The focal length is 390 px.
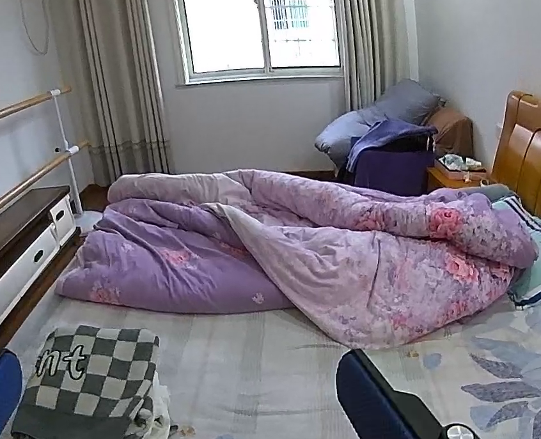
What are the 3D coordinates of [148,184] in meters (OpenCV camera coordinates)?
(-0.548, -0.160, 1.709)

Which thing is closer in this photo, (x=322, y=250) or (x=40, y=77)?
(x=322, y=250)

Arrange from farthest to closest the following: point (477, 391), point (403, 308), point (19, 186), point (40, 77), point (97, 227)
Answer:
point (40, 77), point (19, 186), point (97, 227), point (403, 308), point (477, 391)

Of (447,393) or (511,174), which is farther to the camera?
(511,174)

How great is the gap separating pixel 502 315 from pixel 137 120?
127.80 inches

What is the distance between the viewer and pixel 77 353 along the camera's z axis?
725 millimetres

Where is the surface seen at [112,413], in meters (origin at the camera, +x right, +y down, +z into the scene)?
(-0.286, 0.373, 0.637)

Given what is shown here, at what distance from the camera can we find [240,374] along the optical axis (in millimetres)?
973

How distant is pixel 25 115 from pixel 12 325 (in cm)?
170.9

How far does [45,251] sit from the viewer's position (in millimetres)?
2194

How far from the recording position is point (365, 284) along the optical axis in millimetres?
1169

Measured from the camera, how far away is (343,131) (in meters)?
2.97

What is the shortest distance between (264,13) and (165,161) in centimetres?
168.8

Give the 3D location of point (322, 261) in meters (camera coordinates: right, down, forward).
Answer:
(0.165, 0.129, 1.218)

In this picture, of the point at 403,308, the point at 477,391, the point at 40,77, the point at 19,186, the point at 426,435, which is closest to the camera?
the point at 426,435

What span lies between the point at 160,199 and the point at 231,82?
6.794 ft

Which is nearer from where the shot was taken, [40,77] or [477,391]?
[477,391]

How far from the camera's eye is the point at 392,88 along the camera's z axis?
124.24 inches

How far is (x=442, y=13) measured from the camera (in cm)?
258.9

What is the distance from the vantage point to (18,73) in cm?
245.2

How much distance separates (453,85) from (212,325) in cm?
262.2

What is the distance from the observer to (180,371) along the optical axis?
3.197 ft

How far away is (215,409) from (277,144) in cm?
293.8
